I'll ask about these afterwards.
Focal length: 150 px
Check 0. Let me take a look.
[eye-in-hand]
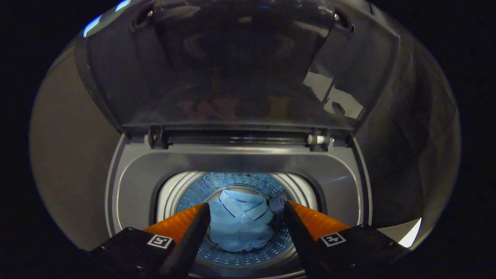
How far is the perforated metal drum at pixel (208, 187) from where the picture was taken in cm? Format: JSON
{"result_cm": 23.8}
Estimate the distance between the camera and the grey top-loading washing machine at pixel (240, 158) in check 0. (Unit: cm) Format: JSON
{"result_cm": 19.9}
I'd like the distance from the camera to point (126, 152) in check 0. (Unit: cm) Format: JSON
{"result_cm": 17.1}
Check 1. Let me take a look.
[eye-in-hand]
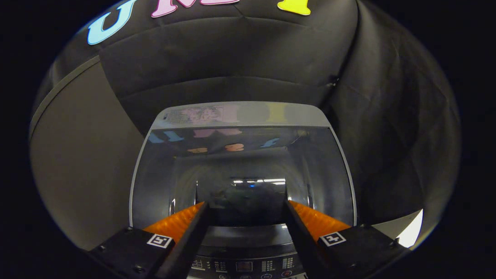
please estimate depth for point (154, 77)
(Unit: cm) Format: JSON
{"result_cm": 43.0}
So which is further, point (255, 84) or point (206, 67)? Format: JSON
{"result": "point (255, 84)"}
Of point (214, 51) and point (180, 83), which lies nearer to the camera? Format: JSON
{"result": "point (214, 51)"}
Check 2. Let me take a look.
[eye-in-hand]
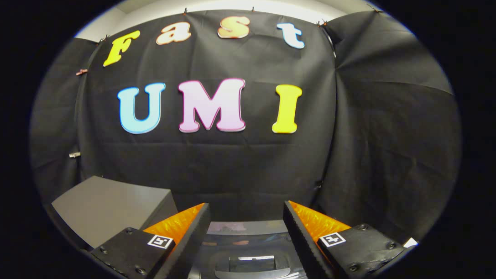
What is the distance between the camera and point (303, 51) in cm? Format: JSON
{"result_cm": 64.9}
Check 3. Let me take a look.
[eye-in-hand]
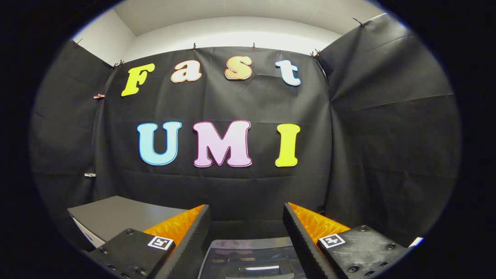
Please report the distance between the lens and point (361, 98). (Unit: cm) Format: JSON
{"result_cm": 64.8}
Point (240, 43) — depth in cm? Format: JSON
{"result_cm": 88.1}
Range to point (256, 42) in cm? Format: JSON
{"result_cm": 89.5}
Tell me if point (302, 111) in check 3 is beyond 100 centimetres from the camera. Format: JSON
{"result": false}
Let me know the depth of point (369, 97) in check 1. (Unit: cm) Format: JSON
{"result_cm": 50.6}
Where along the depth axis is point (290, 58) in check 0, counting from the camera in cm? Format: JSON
{"result_cm": 11.2}
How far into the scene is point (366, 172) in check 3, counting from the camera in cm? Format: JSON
{"result_cm": 62.9}
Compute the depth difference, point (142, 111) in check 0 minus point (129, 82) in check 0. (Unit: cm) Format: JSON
{"result_cm": 3.7}
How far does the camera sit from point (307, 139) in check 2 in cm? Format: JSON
{"result_cm": 73.7}
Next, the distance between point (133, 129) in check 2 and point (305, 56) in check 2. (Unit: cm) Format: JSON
{"result_cm": 98.7}
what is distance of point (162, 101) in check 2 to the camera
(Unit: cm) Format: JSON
{"result_cm": 58.6}
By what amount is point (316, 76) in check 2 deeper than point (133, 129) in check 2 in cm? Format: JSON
{"result_cm": 10.7}
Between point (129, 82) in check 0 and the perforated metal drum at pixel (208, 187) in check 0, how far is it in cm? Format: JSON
{"result_cm": 22.0}
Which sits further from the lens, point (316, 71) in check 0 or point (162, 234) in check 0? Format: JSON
{"result": "point (316, 71) in check 0"}
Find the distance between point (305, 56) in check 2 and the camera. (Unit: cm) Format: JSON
{"result_cm": 65.4}
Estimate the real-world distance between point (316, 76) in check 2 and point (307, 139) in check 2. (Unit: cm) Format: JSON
{"result_cm": 39.3}
